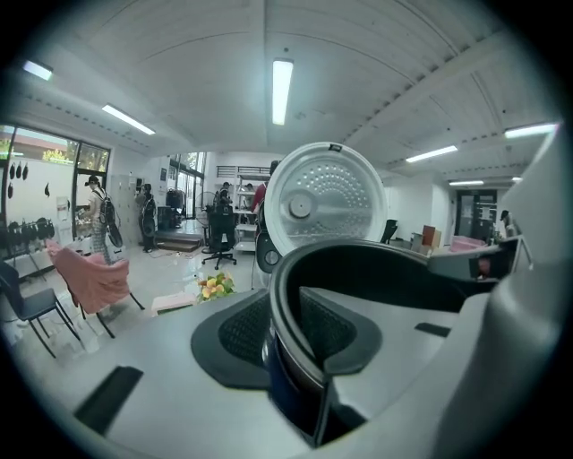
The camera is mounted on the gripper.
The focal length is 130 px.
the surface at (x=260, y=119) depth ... 7.3 ft
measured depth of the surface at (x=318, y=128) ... 8.1 ft
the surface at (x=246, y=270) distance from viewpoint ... 7.4 ft
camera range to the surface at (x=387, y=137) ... 7.3 ft
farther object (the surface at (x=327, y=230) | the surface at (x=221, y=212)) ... the surface at (x=221, y=212)
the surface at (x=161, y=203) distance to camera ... 11.5 ft
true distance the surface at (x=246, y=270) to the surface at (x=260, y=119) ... 9.4 ft
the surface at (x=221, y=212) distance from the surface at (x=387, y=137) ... 12.3 ft
